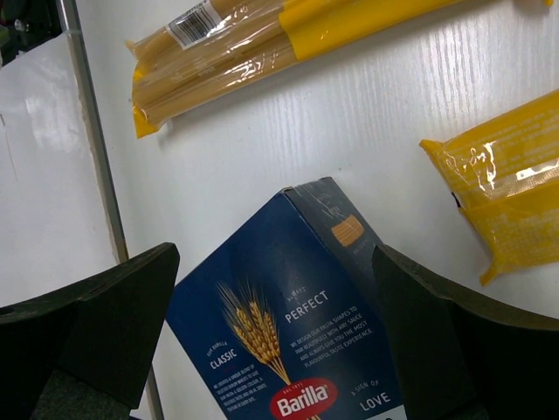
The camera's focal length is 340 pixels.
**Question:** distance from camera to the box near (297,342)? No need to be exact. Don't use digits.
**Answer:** nineteen centimetres

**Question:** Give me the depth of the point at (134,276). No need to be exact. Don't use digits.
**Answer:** eleven centimetres

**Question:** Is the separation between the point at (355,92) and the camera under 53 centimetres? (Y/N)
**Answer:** Y

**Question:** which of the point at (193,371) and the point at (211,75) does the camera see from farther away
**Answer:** the point at (193,371)

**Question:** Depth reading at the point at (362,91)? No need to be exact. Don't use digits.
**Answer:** twenty-two centimetres

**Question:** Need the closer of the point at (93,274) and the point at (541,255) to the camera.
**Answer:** the point at (541,255)

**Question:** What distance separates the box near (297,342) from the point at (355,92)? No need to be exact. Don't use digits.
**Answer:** sixteen centimetres

